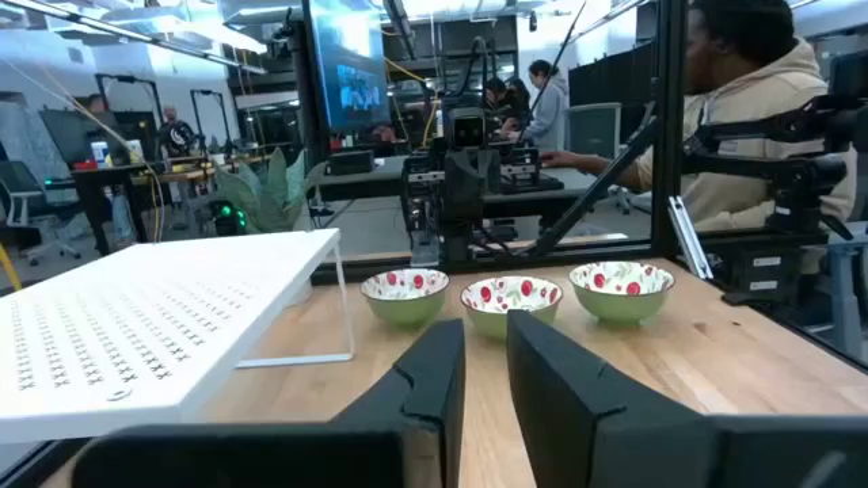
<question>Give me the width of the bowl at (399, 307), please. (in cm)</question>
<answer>10 cm</answer>
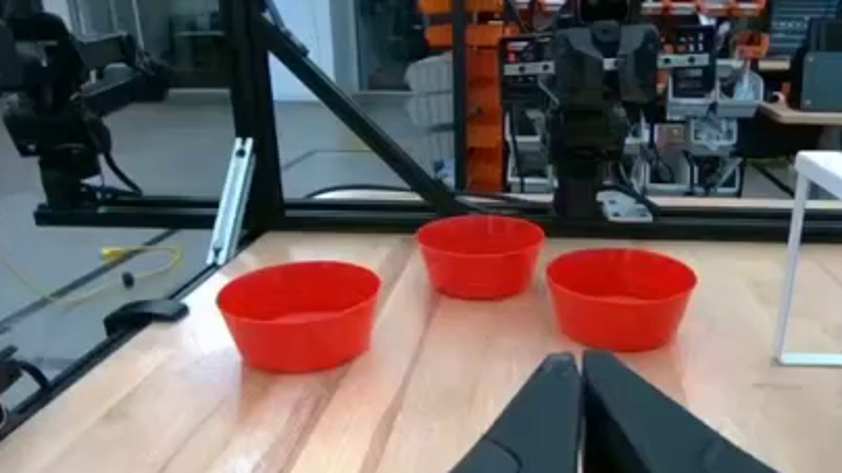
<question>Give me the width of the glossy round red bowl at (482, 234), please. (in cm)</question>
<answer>10 cm</answer>
